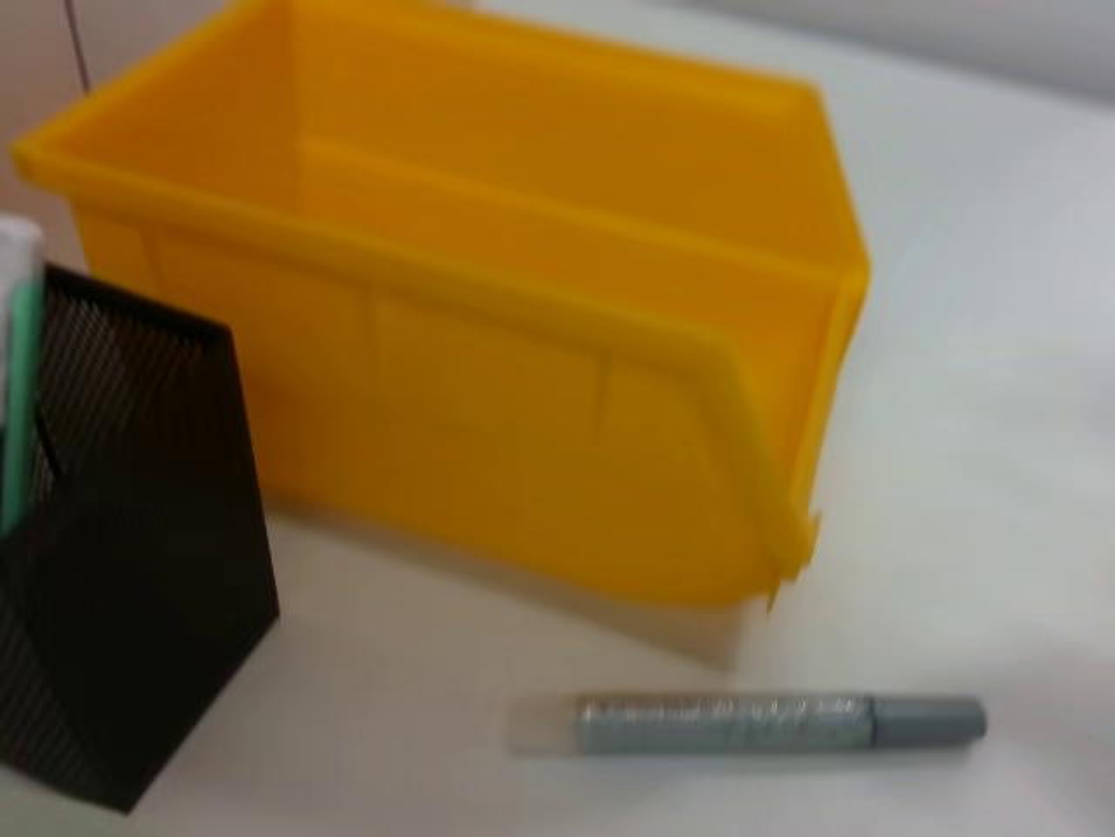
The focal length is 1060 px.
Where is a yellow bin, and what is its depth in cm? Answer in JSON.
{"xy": [466, 173], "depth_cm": 37.7}
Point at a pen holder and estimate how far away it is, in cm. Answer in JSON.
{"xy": [136, 579], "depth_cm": 23.8}
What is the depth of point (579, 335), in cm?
24.7
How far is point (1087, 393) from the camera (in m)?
0.419
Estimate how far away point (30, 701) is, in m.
0.237
